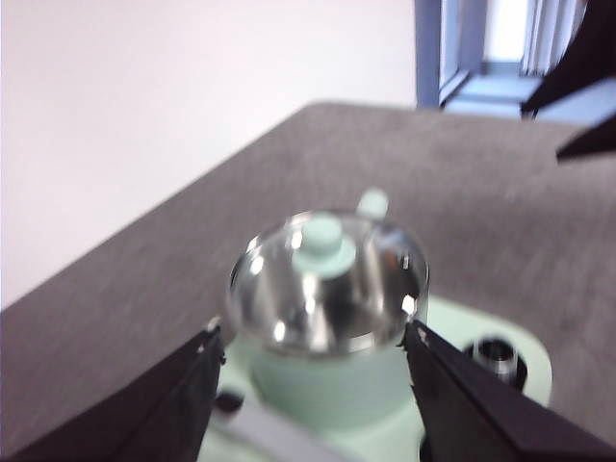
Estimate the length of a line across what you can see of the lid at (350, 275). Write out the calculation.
Physical span ~ 15.1 cm
Opposite edges: (230, 316), (421, 252)
Span in pixels = sqrt((421 - 230)**2 + (316 - 252)**2) = 201 px
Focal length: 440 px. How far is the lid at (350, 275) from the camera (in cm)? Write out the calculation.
Depth = focal length * physical span / span in pixels = 440 * 15.1 / 201 = 33.1 cm
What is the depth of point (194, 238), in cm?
66.6
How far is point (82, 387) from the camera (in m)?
0.468
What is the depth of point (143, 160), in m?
0.726
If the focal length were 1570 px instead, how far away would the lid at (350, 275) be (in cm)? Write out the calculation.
Depth = focal length * physical span / span in pixels = 1570 * 15.1 / 201 = 117.9 cm
